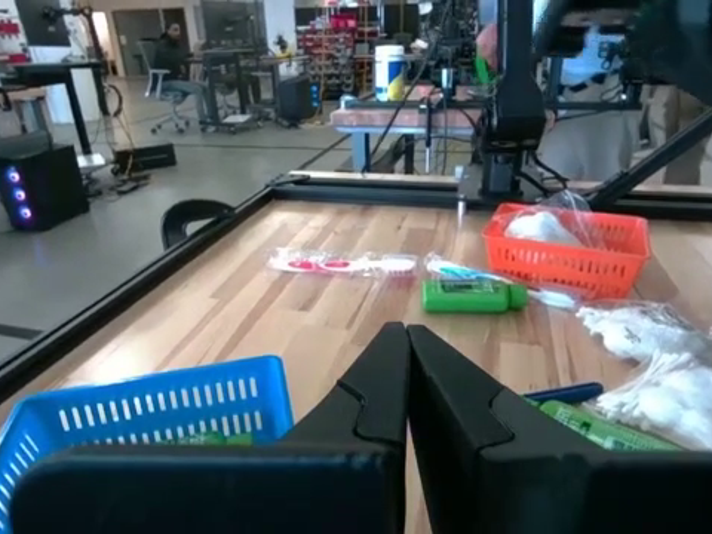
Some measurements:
From this vantage point, how far off is pixel [686, 27]?
=> 12.1 in
Pixel [28, 252] farther than pixel [183, 318] by?
=> 93.3 in
Find the depth of pixel [598, 205].
=> 27.1 in
